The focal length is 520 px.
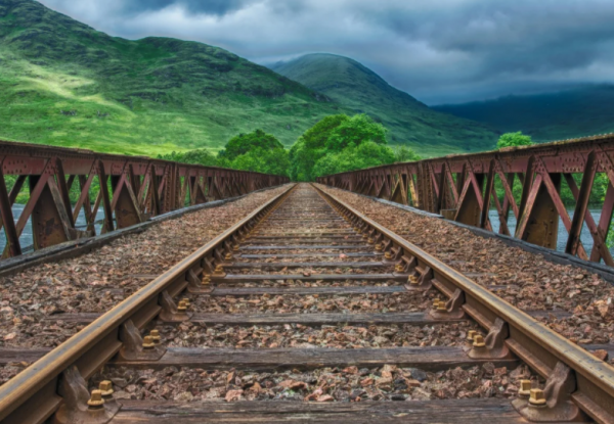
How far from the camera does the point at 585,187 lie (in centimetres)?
635

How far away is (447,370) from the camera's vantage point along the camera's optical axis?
119 inches

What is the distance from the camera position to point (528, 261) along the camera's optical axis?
660cm

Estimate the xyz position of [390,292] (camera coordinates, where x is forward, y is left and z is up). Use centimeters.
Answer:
(488, -79, -76)

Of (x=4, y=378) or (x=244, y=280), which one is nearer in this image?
(x=4, y=378)

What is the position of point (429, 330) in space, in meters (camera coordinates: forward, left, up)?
(3.76, -0.89, -0.86)

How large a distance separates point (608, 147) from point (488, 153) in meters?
3.90

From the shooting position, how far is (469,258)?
6.84 meters

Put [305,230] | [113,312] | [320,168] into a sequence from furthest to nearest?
[320,168] > [305,230] > [113,312]

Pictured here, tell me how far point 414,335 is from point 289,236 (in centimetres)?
563

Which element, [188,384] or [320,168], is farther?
[320,168]

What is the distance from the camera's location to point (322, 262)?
6383mm

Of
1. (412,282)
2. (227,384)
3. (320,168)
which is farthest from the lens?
(320,168)

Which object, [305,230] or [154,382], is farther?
[305,230]

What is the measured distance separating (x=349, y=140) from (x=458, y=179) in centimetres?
6525

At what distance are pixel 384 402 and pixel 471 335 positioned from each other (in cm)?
109

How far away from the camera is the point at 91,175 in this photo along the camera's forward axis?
9414 millimetres

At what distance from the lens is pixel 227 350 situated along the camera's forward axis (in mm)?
3252

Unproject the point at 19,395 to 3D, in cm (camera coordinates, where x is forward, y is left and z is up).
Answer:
(215, 120, -77)

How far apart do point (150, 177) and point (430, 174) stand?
300 inches

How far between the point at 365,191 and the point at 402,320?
22563 mm

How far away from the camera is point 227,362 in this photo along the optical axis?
3.07 meters

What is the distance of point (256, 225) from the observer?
36.4 ft
